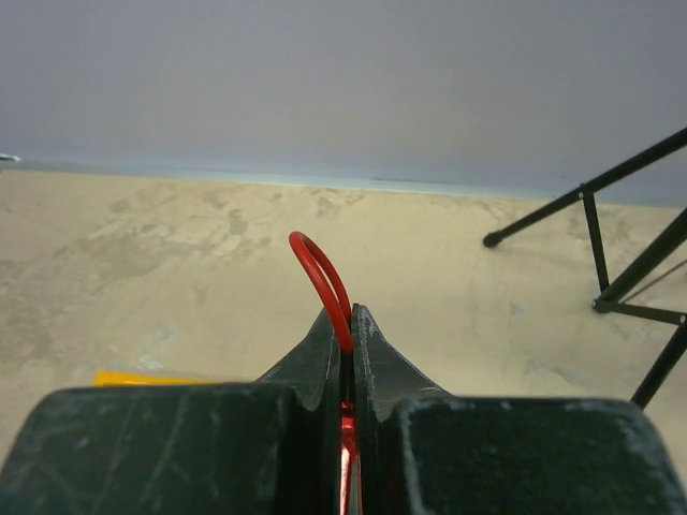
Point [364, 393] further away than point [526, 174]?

No

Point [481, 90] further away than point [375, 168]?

No

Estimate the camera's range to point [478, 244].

55.8 centimeters

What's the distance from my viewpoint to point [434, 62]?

48.9 centimeters

